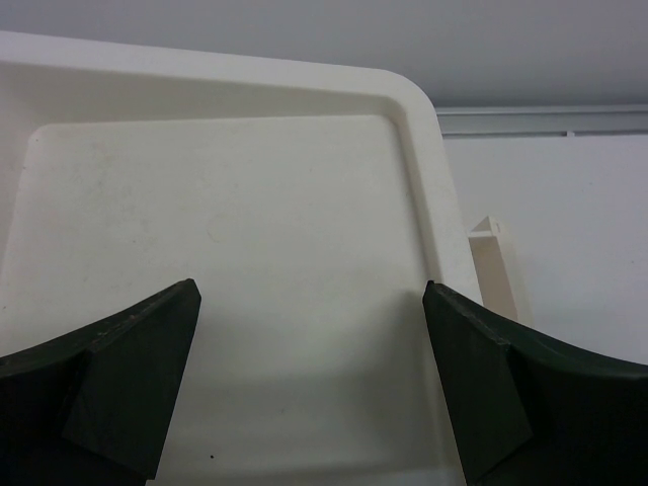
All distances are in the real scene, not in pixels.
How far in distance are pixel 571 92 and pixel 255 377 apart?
50.9 cm

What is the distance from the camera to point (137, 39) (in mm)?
386

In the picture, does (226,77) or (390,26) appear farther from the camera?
(390,26)

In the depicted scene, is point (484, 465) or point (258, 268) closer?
point (484, 465)

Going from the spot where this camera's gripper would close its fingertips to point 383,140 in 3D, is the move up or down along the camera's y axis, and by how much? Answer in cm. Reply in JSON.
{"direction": "up", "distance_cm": 7.0}

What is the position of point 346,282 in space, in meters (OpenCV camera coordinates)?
(0.008, 0.017, 0.172)

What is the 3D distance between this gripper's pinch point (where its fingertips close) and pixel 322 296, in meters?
0.02

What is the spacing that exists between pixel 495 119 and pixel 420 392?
0.38 metres

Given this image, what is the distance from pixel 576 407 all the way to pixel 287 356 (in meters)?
0.11

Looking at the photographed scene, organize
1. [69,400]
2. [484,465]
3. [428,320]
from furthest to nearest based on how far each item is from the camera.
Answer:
[428,320] → [484,465] → [69,400]

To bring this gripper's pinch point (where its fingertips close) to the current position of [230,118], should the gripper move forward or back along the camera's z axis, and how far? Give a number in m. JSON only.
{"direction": "forward", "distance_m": 0.046}

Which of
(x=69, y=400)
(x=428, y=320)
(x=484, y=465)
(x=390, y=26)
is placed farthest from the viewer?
(x=390, y=26)

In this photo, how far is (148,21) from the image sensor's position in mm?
368

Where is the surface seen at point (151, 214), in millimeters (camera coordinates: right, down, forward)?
(-78, -13, 174)

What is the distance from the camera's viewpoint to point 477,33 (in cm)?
40.2

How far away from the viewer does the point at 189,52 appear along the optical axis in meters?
0.18

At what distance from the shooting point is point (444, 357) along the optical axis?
12.8cm

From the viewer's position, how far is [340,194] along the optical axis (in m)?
0.19

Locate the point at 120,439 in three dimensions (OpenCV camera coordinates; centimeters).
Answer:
(-5.0, 4.8, 9.5)

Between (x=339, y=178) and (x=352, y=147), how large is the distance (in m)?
0.02

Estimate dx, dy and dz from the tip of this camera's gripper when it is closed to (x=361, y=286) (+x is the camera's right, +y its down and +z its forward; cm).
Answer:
(2.1, 0.0, 2.3)

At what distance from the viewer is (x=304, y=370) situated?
157 millimetres

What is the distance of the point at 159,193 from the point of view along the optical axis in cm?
17.7

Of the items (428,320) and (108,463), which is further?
(428,320)

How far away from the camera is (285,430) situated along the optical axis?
149 mm

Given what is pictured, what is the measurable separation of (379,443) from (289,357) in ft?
0.16

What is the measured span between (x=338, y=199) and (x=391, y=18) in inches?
11.17
